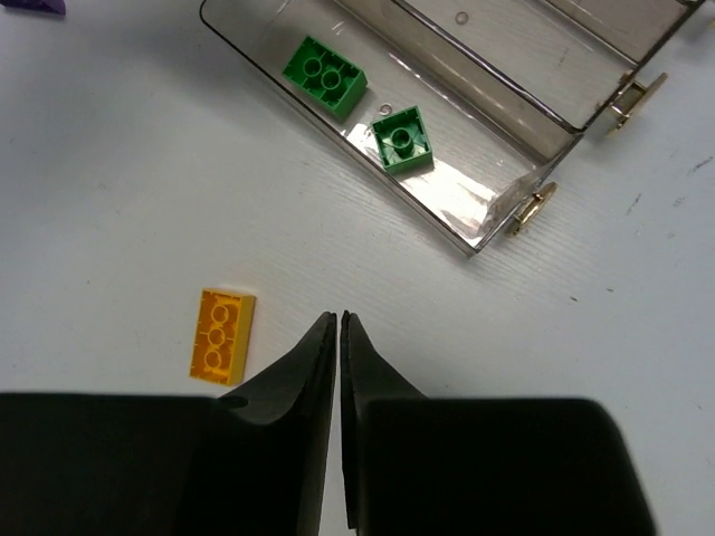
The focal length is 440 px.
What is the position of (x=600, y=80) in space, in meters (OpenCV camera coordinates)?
(0.154, -0.123, 0.274)

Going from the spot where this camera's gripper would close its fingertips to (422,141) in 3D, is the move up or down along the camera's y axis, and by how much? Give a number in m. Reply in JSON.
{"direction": "up", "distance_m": 0.104}

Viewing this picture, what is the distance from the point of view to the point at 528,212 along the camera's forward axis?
0.785 ft

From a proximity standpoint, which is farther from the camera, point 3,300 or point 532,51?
point 3,300

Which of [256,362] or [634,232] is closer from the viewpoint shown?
[634,232]

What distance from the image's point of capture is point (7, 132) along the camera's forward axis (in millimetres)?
372

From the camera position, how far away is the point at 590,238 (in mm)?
274

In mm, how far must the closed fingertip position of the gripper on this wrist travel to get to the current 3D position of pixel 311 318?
165

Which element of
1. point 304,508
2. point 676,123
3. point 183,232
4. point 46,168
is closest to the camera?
point 304,508

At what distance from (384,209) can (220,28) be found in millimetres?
191

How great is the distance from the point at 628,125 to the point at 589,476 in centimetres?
30.5

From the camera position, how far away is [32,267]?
364 mm

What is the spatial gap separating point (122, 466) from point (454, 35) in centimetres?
32.7

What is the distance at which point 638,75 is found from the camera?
0.268 m

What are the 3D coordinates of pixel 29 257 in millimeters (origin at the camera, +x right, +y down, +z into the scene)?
(-277, -15, 365)

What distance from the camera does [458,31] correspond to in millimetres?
293

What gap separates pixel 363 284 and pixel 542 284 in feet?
0.383

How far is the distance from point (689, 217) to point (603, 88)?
0.095 m

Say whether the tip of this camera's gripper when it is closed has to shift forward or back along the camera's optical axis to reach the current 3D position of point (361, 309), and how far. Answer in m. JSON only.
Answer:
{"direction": "forward", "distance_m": 0.155}

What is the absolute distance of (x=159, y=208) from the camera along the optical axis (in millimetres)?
339

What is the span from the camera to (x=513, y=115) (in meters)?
0.282

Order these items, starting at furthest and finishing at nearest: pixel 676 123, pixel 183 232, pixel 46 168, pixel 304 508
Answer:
pixel 46 168, pixel 183 232, pixel 676 123, pixel 304 508

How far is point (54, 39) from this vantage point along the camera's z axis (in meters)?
0.363

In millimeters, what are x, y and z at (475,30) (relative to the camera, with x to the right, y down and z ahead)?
(79, -164, 291)

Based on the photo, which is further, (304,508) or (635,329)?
(635,329)

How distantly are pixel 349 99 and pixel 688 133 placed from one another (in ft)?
0.695

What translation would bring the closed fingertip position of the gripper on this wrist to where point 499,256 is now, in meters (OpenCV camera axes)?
(0.099, -0.029, 0.136)
